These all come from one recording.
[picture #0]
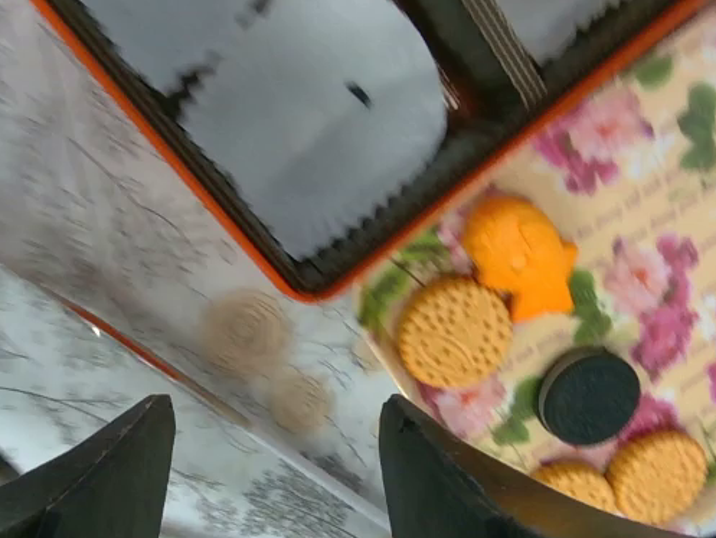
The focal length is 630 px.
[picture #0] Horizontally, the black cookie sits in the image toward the right.
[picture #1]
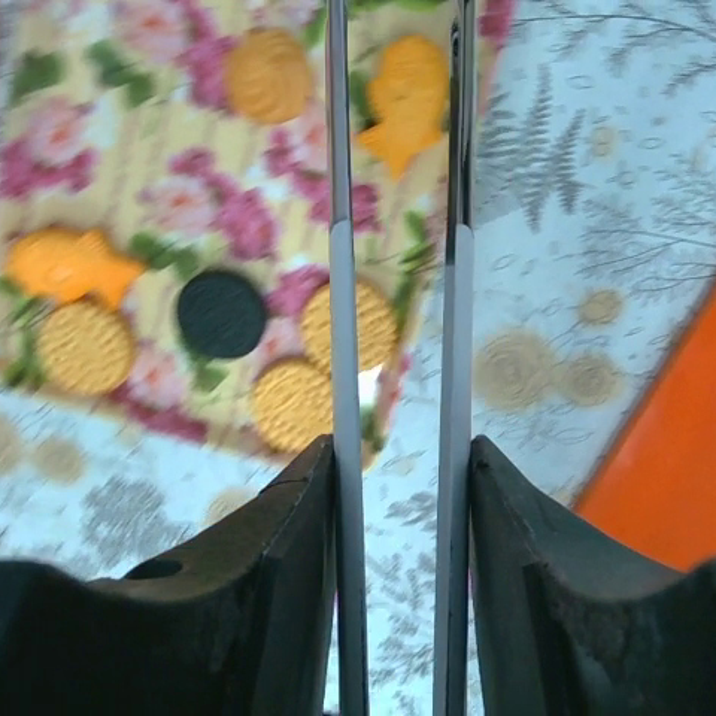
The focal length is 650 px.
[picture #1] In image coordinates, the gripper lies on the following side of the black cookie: right.
